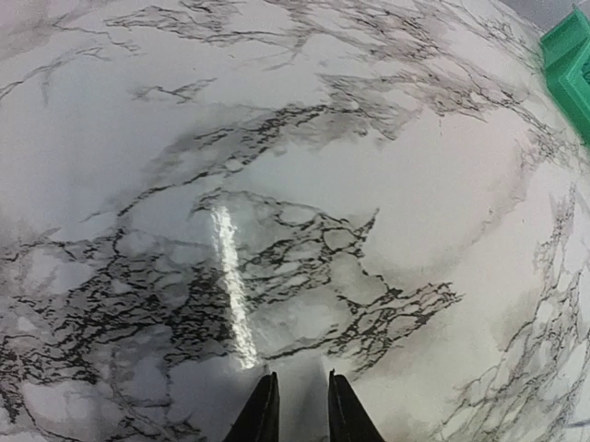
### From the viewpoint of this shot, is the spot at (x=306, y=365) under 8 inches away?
Yes

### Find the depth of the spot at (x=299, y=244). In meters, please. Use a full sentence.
The distance between the lens and the spot at (x=299, y=244) is 0.113 meters.

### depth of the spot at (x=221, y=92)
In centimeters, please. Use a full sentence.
Along the camera's viewing axis, the spot at (x=221, y=92) is 12.0 centimeters out.

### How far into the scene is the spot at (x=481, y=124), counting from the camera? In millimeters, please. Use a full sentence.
Measured from the camera, the spot at (x=481, y=124) is 169 millimeters away.

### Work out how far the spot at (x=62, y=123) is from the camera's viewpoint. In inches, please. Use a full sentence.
The spot at (x=62, y=123) sits 3.8 inches from the camera.

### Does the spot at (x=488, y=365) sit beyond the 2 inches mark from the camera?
Yes

